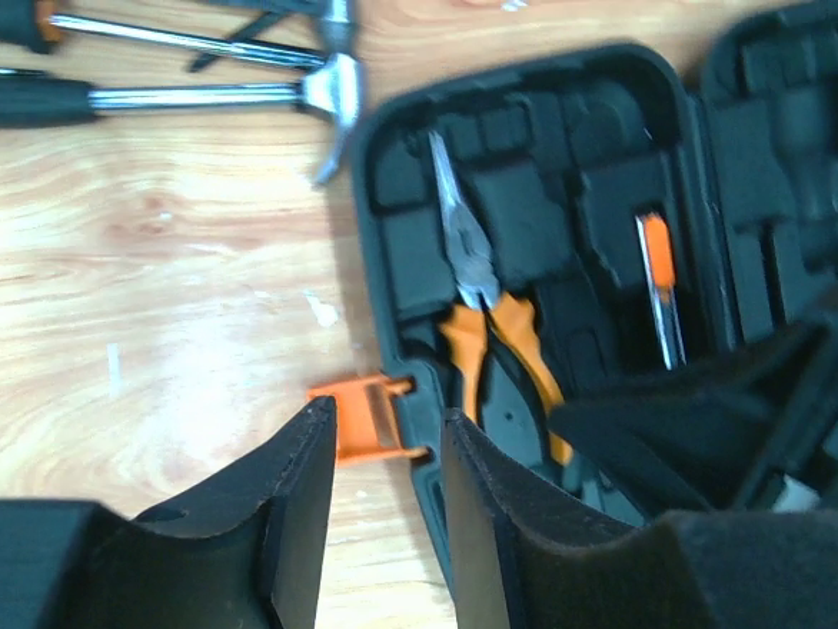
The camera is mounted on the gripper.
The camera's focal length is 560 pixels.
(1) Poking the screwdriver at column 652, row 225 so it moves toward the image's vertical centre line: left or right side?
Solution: Right
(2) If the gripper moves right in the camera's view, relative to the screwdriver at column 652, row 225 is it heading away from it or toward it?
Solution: Toward it
